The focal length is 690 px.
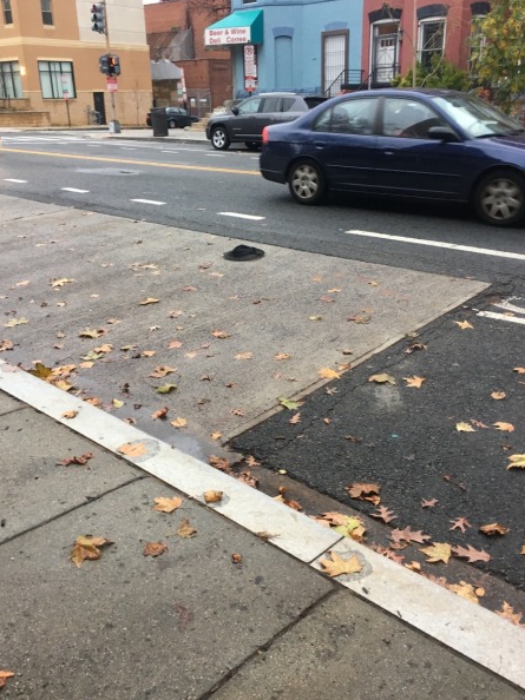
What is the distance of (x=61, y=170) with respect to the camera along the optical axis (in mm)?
15620

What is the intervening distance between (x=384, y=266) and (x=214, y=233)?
2538 mm

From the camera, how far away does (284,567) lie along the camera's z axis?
2821 millimetres

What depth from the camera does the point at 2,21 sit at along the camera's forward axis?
148ft

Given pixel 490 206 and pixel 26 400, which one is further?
pixel 490 206

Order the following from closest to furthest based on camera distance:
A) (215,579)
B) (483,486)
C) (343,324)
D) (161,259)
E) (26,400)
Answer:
(215,579)
(483,486)
(26,400)
(343,324)
(161,259)

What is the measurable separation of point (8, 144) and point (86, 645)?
2484 centimetres

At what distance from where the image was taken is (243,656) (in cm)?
239

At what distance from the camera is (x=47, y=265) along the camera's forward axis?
7.57 metres

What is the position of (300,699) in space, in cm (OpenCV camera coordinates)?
(12, 111, 222)

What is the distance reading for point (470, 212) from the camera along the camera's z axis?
9.32m

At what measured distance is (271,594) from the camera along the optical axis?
2669mm

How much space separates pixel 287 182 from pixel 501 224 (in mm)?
3388

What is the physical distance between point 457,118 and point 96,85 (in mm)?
46973

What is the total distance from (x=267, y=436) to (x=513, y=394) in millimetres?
1597

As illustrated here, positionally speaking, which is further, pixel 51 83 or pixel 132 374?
pixel 51 83

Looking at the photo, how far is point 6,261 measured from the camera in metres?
7.84

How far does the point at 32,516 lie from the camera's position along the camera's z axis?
318cm

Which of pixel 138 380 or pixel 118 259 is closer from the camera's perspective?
pixel 138 380

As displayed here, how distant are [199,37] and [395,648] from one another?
215 feet

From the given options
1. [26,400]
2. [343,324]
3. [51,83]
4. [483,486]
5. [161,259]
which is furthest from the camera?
[51,83]

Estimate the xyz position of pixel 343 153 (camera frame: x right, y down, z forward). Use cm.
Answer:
(111, -268, 945)

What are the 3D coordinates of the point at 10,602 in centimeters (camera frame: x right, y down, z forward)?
(-96, 96, 265)
